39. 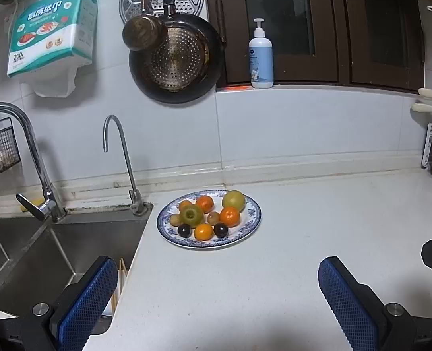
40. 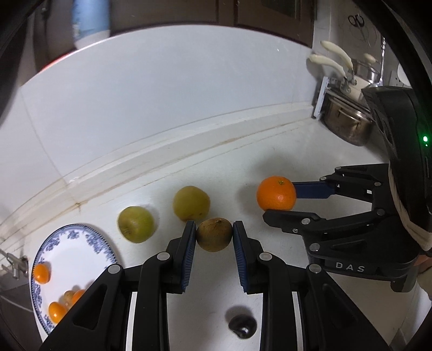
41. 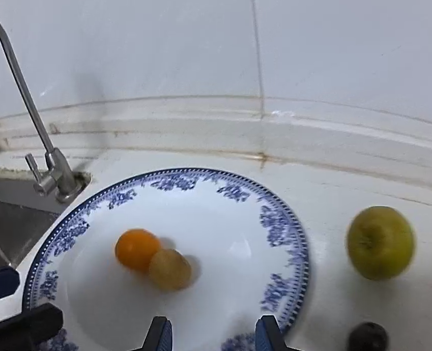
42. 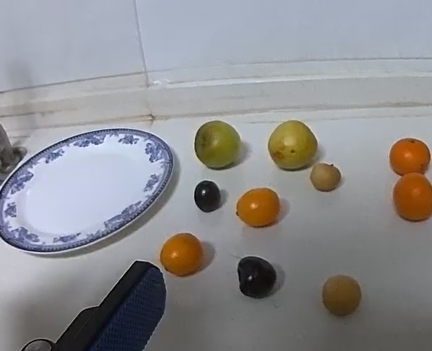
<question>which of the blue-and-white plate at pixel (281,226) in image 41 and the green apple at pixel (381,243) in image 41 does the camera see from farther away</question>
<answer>The blue-and-white plate.</answer>
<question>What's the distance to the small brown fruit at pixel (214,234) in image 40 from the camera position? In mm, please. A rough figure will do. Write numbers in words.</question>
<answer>One hundred eleven millimetres.</answer>
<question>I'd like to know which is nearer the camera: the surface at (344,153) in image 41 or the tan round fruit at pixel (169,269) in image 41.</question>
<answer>The tan round fruit at pixel (169,269) in image 41.</answer>
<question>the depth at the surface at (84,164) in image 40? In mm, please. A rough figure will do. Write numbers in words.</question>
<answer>Two hundred eighteen millimetres.</answer>
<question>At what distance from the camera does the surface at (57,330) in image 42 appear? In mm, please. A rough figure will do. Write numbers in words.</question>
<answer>Two hundred eighty-five millimetres.</answer>
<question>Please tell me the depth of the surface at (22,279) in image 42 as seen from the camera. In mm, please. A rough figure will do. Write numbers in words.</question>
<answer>Three hundred thirty-four millimetres.</answer>
